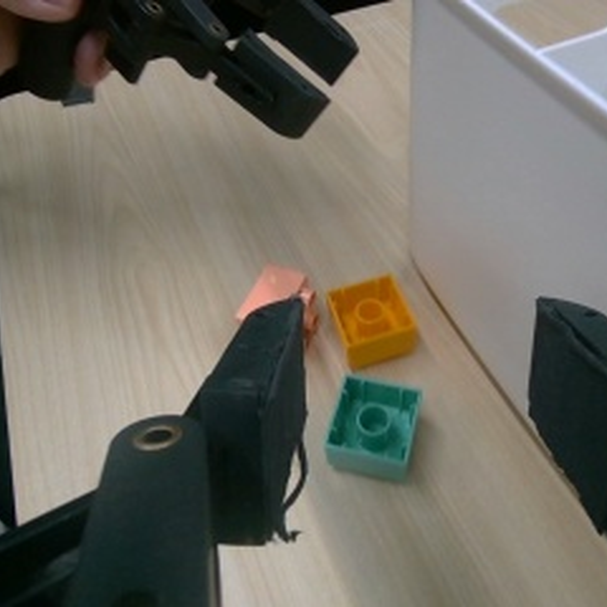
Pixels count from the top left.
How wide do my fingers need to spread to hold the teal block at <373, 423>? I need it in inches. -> Roughly 1.3 in
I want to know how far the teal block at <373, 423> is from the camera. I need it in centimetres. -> Roughly 21.6 cm
